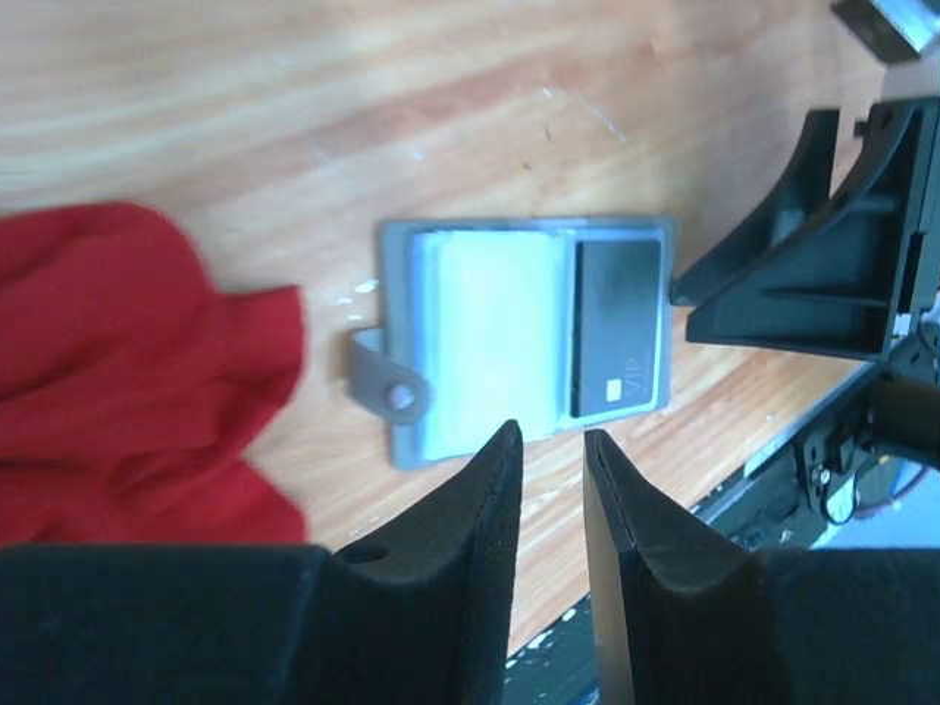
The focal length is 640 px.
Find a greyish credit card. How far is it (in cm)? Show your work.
Location: (619, 297)
Opposite edges: (614, 410), (620, 241)
Size in the image = sqrt((620 - 614)^2 + (410 - 241)^2) = 169 px
Physical size ≈ 8.4 cm
Distance = focal length * physical size / size in the image = 640 * 8.4 / 169 = 31.8 cm
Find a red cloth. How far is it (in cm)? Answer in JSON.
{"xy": [109, 375], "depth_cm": 17.9}
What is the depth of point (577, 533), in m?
0.345
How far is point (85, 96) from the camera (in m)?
0.186
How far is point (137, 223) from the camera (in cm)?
18.6
